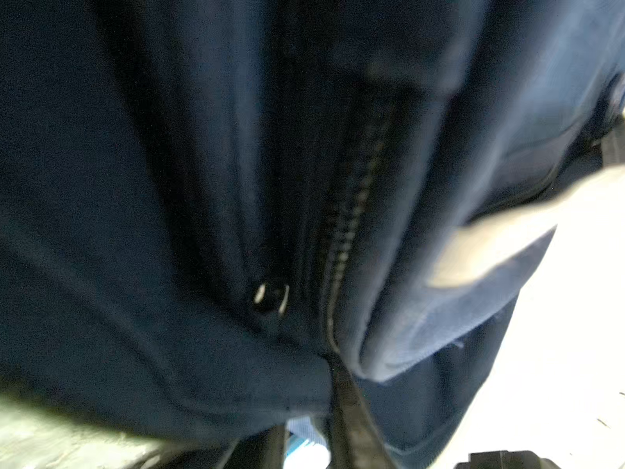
The distance from the camera to pixel [316, 385] is 8 cm.
The distance from the camera to pixel [319, 366] is 9 cm.
The distance from the camera to pixel [272, 402] is 7 cm.
The distance from the camera to pixel [293, 440] is 20 cm.
